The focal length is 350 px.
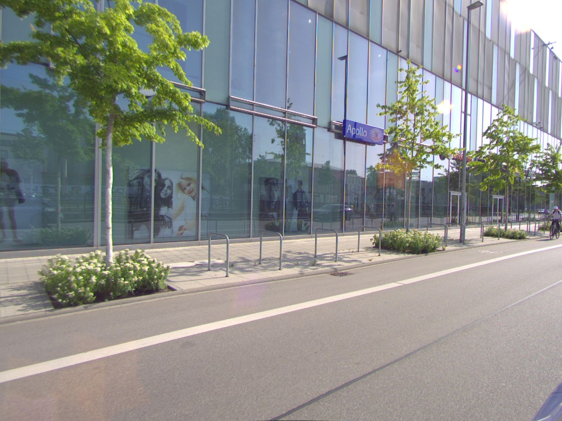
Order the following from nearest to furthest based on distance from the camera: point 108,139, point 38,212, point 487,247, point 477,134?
point 108,139, point 487,247, point 38,212, point 477,134

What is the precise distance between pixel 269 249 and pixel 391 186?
15249 millimetres

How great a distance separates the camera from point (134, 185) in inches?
420

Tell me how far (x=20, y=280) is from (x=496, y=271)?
10146mm

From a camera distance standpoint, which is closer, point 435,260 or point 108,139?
point 108,139

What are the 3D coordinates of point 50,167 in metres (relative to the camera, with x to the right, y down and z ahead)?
(-5.77, -1.04, 8.94)

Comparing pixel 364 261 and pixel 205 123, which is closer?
pixel 205 123

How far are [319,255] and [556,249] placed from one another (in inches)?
371

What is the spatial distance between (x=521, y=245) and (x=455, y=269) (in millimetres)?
8021

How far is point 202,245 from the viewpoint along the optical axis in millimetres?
11280

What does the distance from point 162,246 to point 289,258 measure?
391 centimetres

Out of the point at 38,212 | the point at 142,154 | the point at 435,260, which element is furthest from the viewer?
the point at 38,212

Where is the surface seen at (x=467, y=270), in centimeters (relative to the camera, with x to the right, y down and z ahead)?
(453, 141, 831)

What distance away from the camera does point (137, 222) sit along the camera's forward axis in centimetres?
1059

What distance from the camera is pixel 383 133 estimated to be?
16.7 metres

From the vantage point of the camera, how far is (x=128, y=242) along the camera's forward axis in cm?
1010

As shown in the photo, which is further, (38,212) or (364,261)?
(38,212)

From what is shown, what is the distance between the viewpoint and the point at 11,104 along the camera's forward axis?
10043 mm

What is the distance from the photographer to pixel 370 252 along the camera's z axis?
1132 cm

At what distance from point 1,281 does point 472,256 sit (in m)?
11.9

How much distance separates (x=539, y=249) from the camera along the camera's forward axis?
12.7m

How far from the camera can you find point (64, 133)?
10761 millimetres

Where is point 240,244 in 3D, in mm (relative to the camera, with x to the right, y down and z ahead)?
(-1331, 1099, 11690)
